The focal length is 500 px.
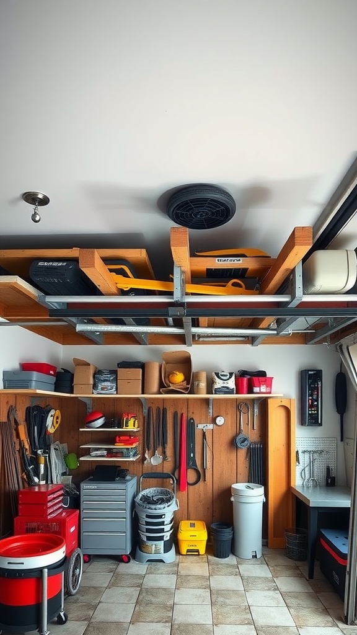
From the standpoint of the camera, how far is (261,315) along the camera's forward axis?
318 cm

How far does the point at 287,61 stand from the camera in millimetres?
1628

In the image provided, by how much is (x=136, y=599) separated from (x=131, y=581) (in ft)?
1.29

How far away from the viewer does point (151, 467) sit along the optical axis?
568 centimetres

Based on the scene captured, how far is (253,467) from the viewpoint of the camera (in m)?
5.62

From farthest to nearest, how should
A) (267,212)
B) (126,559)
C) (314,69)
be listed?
(126,559), (267,212), (314,69)

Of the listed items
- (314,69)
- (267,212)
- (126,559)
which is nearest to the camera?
(314,69)

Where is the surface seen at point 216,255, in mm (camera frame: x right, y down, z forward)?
(236, -385, 3094)

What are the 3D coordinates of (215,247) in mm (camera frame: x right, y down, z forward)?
(254, -484, 3441)

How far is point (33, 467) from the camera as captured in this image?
4.55 meters

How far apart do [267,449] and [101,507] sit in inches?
74.7

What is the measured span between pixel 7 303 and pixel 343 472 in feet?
13.4

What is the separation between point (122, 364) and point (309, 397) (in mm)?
2124

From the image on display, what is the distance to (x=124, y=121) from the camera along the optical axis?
194cm

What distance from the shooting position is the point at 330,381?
5742mm

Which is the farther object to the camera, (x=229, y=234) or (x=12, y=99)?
(x=229, y=234)

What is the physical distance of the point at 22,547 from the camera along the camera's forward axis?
3.67 metres

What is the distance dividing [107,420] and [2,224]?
3.31m

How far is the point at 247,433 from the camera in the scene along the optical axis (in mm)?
5711

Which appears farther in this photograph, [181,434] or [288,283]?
[181,434]

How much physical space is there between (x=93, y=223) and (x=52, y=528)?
8.60ft

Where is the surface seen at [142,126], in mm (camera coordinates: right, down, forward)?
(-144, -756, 1983)

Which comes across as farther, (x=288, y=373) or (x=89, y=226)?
(x=288, y=373)
